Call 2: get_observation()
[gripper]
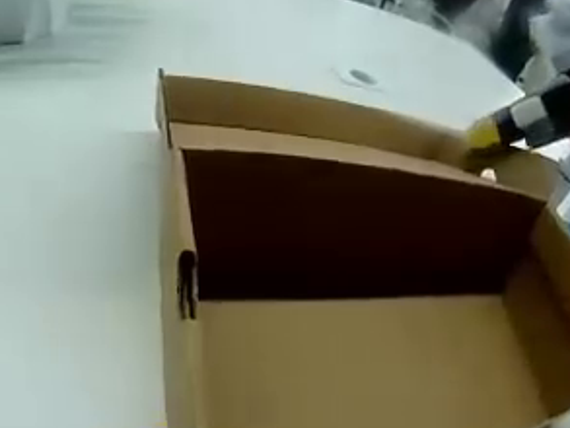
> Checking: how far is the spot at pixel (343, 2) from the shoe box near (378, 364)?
971 mm
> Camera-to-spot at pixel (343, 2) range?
961 mm
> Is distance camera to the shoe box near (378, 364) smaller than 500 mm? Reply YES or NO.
YES
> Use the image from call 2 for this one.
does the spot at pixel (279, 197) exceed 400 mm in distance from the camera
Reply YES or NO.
NO
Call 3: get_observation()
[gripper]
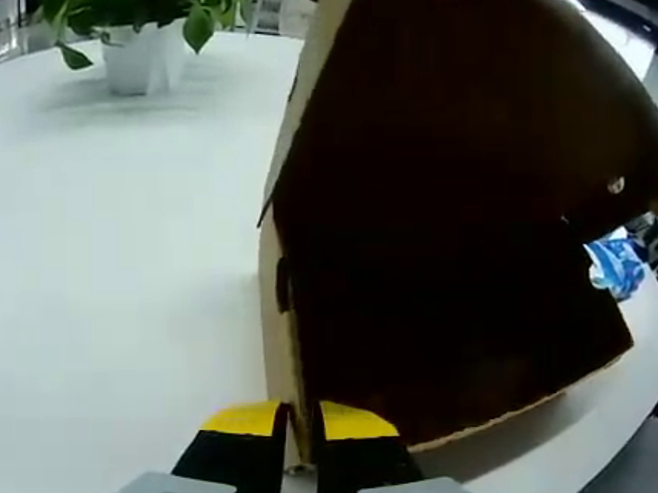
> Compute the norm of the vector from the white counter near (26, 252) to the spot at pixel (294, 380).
270 mm
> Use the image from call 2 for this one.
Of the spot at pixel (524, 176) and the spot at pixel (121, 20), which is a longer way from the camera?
the spot at pixel (121, 20)
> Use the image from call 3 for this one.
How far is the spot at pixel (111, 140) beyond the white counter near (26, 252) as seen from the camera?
128 mm
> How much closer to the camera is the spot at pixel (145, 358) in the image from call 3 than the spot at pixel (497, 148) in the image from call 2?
169 mm
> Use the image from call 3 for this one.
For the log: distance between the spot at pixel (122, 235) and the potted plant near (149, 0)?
320 mm
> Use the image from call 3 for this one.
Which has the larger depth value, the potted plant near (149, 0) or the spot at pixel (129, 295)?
the potted plant near (149, 0)
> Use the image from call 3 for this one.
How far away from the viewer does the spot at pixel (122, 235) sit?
235 mm
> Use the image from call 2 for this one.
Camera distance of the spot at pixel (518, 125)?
311 mm
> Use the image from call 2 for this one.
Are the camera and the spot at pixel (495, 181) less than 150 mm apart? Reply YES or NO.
NO
